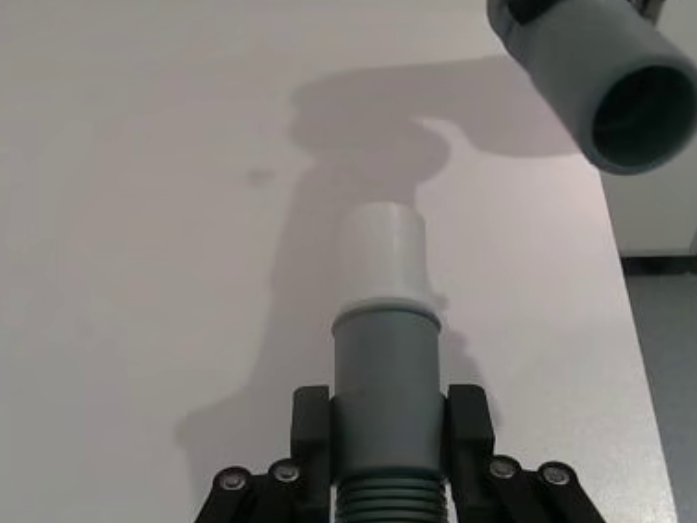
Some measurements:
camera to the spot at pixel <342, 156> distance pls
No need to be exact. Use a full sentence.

Relative to the camera, the spot at pixel <342, 156> sits at a depth of 0.45 m.

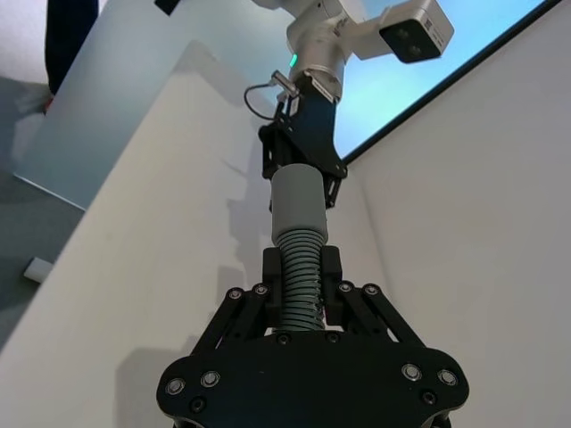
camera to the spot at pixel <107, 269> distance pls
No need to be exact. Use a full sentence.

Relative to the camera, the spot at pixel <107, 269> sits at a depth of 0.29 m.

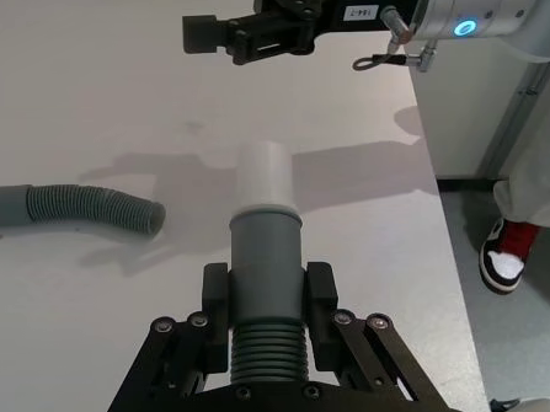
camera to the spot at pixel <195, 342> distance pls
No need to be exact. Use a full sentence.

Relative to the camera, the spot at pixel <195, 342> sits at a depth of 0.14 m.

